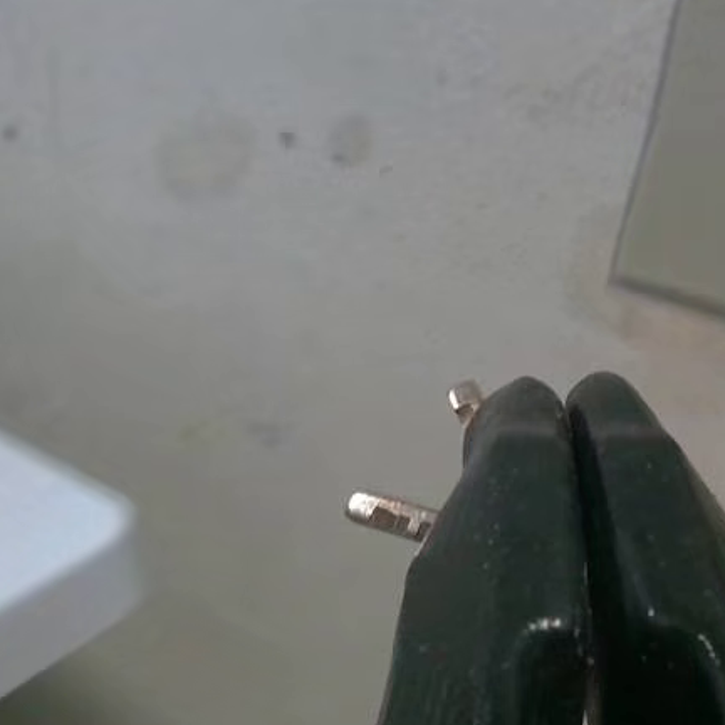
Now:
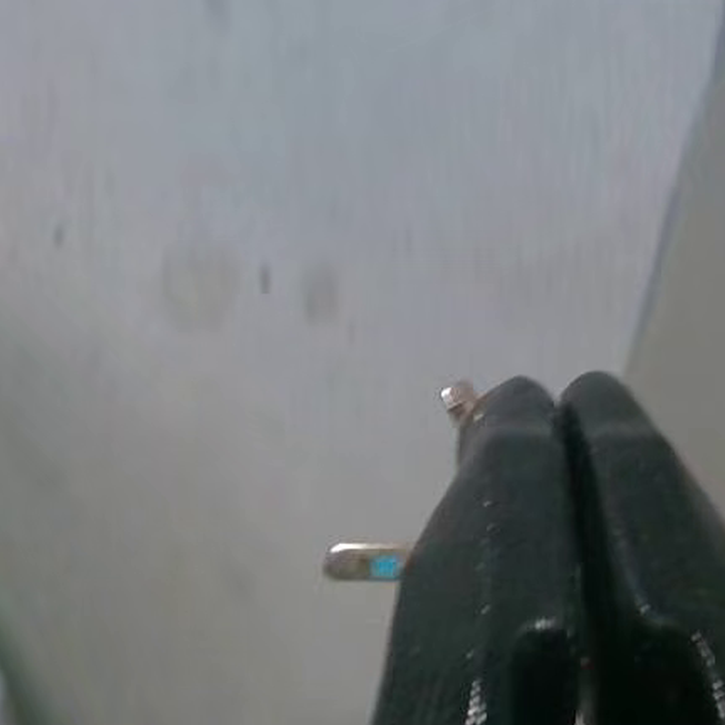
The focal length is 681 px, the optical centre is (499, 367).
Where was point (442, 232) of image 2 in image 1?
[471, 66]
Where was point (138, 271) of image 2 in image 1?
[122, 156]
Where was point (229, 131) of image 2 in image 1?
[233, 1]
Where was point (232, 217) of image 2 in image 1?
[241, 84]
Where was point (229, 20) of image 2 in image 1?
out of view
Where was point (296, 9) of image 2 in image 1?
out of view
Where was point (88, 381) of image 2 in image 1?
[58, 284]
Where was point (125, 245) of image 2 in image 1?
[102, 133]
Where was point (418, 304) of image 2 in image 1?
[451, 132]
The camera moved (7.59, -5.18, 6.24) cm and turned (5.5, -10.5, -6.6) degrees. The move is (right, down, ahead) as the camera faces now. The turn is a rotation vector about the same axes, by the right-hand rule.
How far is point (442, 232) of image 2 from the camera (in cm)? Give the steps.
Match in image 1: (471, 66)
Lens distortion: small
Corrected for the turn = (471, 66) rotated by (-5.5, 10.5, 6.6) degrees = (626, 144)
Parallax in x = 626 - 442 = 184 px
Pixels from centre = 626 - 499 = 127 px
Depth = (focal length · move right - pixels from centre · move ahead) / parallax = (681 · 7.59 - 127 · 6.24) / 184 = (5168.79 - 792.48) / 184 = 4376.31 / 184 = 23.8 cm
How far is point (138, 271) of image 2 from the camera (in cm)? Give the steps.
Match in image 1: (122, 156)
Lens distortion: small
Corrected for the turn = (122, 156) rotated by (-5.5, 10.5, 6.6) degrees = (298, 208)
Parallax in x = 298 - 138 = 160 px
Pixels from centre = 298 - 499 = -201 px
Depth = (focal length · move right - pixels from centre · move ahead) / parallax = (681 · 7.59 - (-201) · 6.24) / 160 = (5168.79 - (-1254.24)) / 160 = 6423.03 / 160 = 40.1 cm
